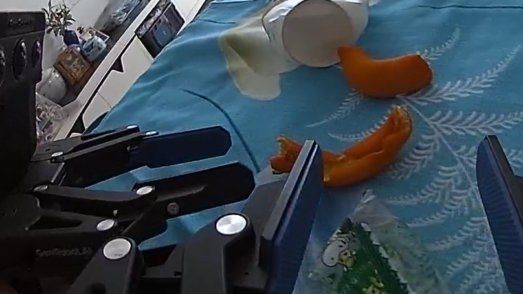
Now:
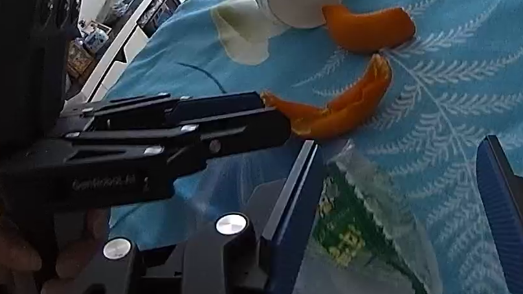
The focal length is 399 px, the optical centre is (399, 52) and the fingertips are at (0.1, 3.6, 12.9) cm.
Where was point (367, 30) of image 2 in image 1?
[385, 76]
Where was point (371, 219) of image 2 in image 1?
[395, 275]
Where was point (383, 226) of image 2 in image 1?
[407, 283]
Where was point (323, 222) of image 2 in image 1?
[346, 276]
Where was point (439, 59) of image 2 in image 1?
[457, 110]
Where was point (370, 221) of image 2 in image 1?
[394, 276]
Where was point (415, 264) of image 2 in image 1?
out of view
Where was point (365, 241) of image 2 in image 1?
[387, 293]
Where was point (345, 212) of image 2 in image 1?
[366, 265]
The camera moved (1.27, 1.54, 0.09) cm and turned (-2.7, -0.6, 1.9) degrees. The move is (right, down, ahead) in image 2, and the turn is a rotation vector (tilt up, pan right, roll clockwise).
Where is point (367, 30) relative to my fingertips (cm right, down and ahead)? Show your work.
Match in image 1: (385, 76)
Lens distortion: small
Corrected for the turn = (385, 76) rotated by (2.7, 0.6, -1.9) degrees = (390, 58)
Disparity in y = 58 - 30 = 28 px
Pixels from centre = 58 - 52 = 6 px
Depth = (focal length × move down - pixels from centre × move ahead) / disparity = (399 × 1.54 - 6 × 0.09) / 28 = (614.46 - 0.54) / 28 = 613.92 / 28 = 21.9 cm
Right of the camera = (x - centre x) × depth / focal length = (367 - 399) × 21.9 / 399 = -1.8 cm
Down from the camera = (y - centre y) × depth / focal length = (30 - 52) × 21.9 / 399 = -1.2 cm
From the fingertips = (right, down, depth) - fingertips = (-1.8, -1.2, 21.9) - (0.1, 3.6, 12.9) = (-1.9, -4.8, 9.0) cm
Between the fingers? no
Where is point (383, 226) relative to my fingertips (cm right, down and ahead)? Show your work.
Match in image 1: (407, 283)
Lens distortion: too large to triangulate
Depth by eye ≈ 12.9 cm
Right of the camera ≈ -0.5 cm
Down from the camera ≈ 6.0 cm
From the fingertips = (right, down, depth) - fingertips = (-0.5, 6.0, 12.9) - (0.1, 3.6, 12.9) = (-0.6, 2.4, 0.0) cm
Between the fingers? no
